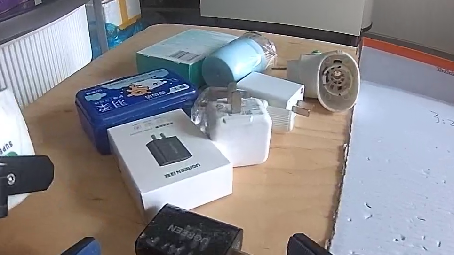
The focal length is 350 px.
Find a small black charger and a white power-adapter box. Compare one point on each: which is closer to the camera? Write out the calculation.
Small black charger: at (192, 248), depth ≈ 15.4 cm
White power-adapter box: at (239, 125), depth ≈ 21.2 cm
Depths: 15.4 < 21.2
Closer to the camera: small black charger
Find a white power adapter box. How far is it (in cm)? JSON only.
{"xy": [168, 161], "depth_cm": 19.0}
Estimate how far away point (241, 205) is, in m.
0.20
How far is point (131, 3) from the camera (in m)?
1.30
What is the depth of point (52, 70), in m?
0.63
